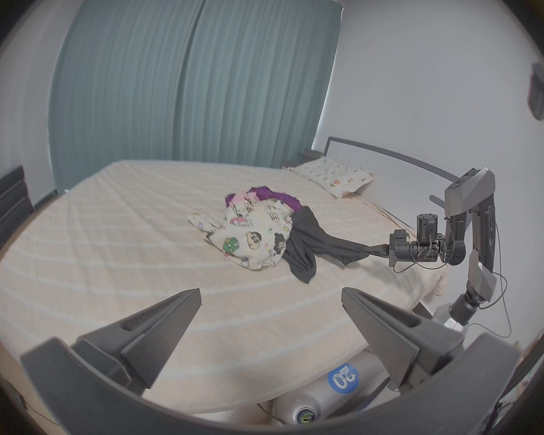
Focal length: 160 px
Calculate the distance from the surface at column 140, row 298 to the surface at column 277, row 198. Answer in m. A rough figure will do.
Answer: Approx. 0.57 m.
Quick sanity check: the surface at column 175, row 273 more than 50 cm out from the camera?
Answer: No.
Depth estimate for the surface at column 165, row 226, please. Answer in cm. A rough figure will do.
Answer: Approx. 43 cm.
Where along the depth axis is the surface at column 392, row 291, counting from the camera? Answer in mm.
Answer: Approx. 379 mm.
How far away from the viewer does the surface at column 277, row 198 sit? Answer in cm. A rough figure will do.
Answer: Approx. 66 cm.
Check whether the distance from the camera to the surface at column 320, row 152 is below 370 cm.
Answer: Yes.
